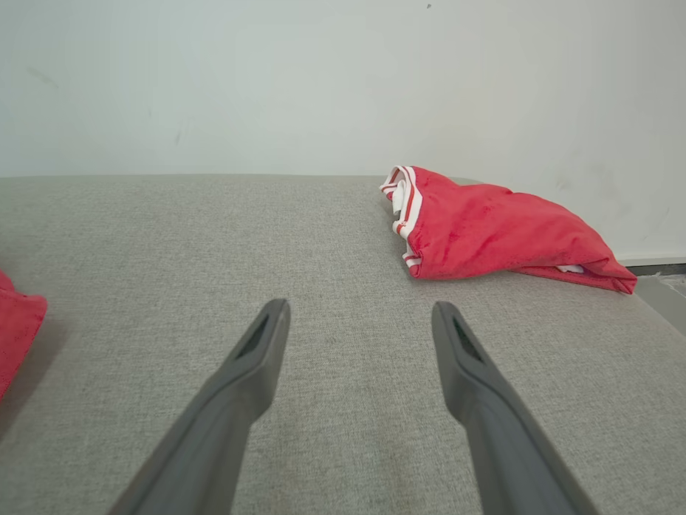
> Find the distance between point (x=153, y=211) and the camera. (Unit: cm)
32.2 centimeters
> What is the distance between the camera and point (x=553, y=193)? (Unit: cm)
72.6 centimeters
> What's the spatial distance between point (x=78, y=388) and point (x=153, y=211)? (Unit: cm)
17.6 centimeters
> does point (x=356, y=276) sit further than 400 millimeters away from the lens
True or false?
false
